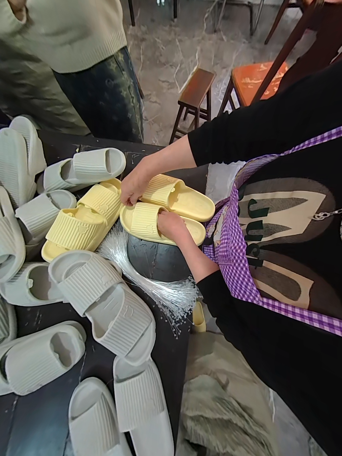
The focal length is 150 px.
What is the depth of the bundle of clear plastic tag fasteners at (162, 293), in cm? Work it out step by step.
Opposite edges: (111, 229), (190, 314)
Actual span across the view ≈ 34.1 cm
Span in the image = √((190 - 111)² + (314 - 229)²) = 116 px
Depth = focal length · actual span / span in the image = 150 · 34.1 / 116 = 44.1 cm
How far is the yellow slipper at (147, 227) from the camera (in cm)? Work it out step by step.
Opposite edges: (119, 216), (205, 233)
Actual span across the view ≈ 25.9 cm
Span in the image = √((205 - 119)² + (233 - 216)²) = 88 px
Depth = focal length · actual span / span in the image = 150 · 25.9 / 88 = 44.1 cm
